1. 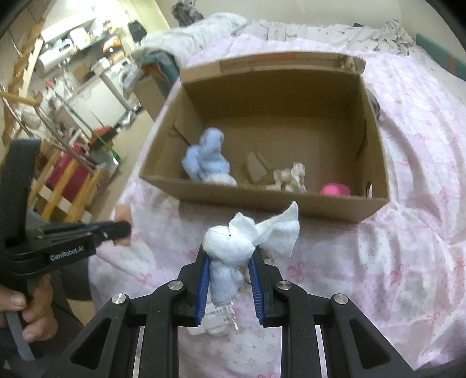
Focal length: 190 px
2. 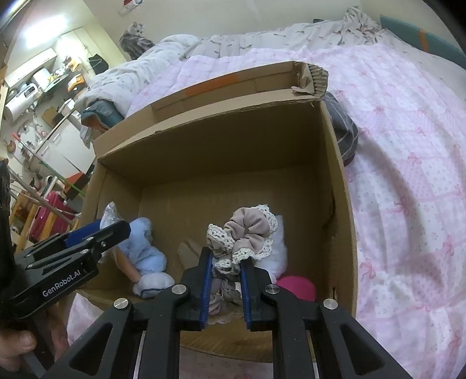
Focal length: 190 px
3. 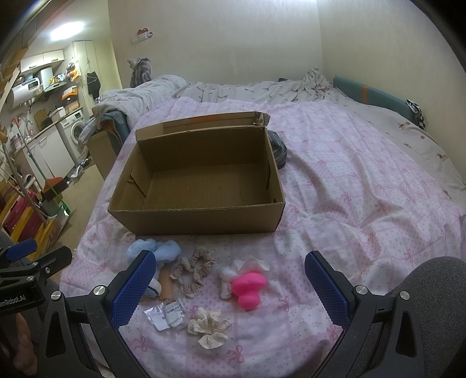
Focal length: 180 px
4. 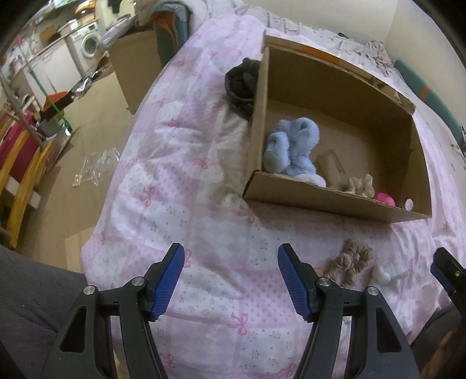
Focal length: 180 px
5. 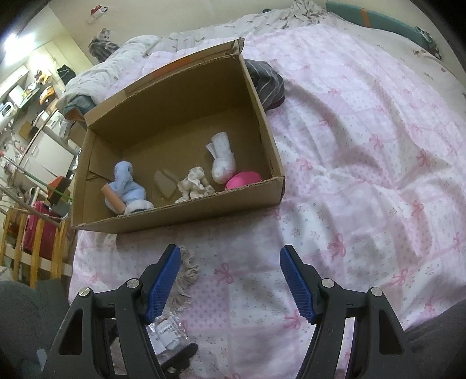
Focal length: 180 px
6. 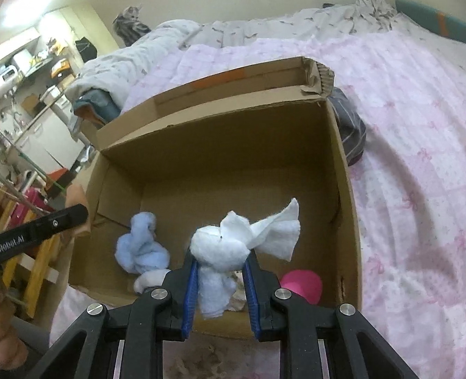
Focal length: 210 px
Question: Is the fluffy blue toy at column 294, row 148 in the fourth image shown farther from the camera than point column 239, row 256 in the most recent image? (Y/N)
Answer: Y

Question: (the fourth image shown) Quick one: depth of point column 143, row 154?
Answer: ~25.4 centimeters

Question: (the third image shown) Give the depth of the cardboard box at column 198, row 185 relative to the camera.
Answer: ~39.0 centimeters

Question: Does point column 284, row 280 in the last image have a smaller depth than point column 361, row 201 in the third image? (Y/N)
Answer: Y

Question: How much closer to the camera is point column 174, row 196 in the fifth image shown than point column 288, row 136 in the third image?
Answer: 28.8 centimeters

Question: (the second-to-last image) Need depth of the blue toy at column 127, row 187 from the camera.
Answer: ~23.9 centimeters

